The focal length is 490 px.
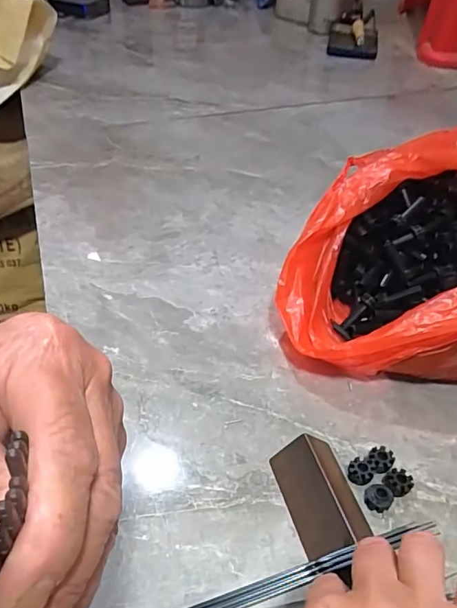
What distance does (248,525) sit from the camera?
1.067 feet

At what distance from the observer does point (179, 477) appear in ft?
1.156

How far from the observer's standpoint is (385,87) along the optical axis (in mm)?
997

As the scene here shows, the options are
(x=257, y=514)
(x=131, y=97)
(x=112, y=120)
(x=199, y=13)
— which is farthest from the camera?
(x=199, y=13)

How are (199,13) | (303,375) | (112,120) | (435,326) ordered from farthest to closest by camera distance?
(199,13) > (112,120) > (303,375) > (435,326)

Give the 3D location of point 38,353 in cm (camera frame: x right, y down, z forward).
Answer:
(-5.6, 1.5, 14.2)

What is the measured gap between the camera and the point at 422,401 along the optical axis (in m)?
0.423

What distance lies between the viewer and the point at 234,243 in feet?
1.954

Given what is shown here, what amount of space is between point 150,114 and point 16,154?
34.0 cm

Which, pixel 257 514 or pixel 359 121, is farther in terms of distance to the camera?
pixel 359 121

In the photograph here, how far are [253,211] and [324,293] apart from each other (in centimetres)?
21.5

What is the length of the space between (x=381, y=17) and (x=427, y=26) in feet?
0.902

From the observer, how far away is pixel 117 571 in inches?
11.60

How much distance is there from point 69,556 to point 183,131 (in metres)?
0.793

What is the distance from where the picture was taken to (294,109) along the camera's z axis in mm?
921

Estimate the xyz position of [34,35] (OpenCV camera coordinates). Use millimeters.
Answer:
(-371, -495, 1031)

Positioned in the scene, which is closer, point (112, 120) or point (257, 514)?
point (257, 514)

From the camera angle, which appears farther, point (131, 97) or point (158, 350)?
point (131, 97)

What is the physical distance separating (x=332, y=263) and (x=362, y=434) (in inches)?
6.46

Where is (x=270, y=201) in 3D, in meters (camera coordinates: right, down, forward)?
(0.052, -0.124, 0.671)

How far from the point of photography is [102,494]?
0.131m

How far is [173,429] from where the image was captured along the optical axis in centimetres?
38.7

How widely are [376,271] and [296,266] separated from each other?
7.9 centimetres
